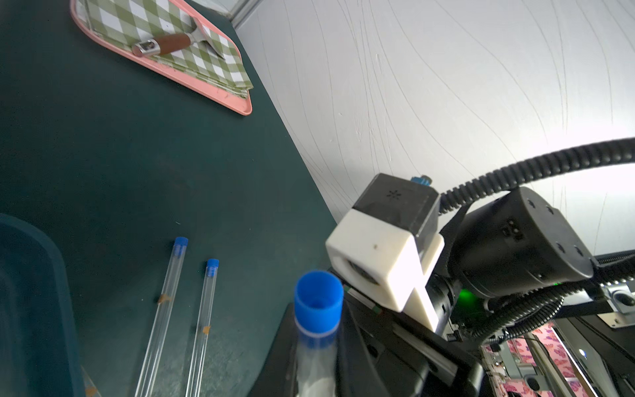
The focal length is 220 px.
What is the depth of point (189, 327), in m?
0.271
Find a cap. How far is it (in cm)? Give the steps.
Location: (318, 303)
Edge pixels: (294, 303), (342, 303)
Size in pixels = 342 − 294 = 48 px
Physical size ≈ 1.4 cm
Distance = focal length × physical size ÷ size in pixels = 220 × 1.4 ÷ 48 = 6.4 cm
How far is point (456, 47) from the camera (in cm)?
51.0
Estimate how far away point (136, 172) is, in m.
0.286
